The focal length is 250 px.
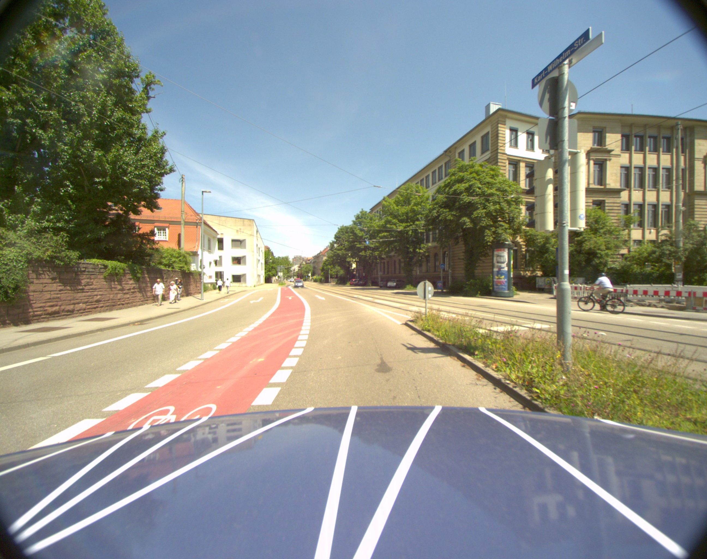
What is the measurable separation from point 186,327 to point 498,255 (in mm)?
21487

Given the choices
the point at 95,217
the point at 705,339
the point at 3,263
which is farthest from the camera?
the point at 95,217

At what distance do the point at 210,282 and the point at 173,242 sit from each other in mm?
7299

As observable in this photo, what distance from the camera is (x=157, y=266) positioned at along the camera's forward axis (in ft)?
59.7

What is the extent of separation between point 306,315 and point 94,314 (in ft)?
32.0

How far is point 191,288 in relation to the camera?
929 inches

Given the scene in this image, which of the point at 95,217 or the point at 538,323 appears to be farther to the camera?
the point at 95,217

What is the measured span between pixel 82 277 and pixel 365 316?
12.6 m

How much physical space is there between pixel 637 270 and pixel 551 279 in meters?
5.79

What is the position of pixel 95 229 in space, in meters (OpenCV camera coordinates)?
(-14.01, -2.84, 13.42)

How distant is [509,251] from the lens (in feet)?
65.5

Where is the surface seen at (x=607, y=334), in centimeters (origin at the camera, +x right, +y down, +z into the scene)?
(732, 152, 721)

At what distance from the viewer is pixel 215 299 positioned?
21.5 m

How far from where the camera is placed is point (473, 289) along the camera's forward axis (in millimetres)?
22143

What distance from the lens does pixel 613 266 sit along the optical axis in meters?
20.1

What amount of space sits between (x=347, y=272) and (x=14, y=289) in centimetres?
5799

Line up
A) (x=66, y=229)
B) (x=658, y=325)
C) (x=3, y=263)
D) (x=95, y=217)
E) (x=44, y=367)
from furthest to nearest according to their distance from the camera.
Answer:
(x=95, y=217) → (x=66, y=229) → (x=658, y=325) → (x=3, y=263) → (x=44, y=367)

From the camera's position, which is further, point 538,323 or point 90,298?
point 90,298

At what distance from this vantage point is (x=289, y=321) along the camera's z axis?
10.5m

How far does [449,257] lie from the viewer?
3397 cm

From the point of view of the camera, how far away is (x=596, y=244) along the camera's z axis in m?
20.1

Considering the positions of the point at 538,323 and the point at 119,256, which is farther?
the point at 119,256

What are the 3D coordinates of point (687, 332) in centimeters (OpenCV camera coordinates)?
(1018, 155, 761)
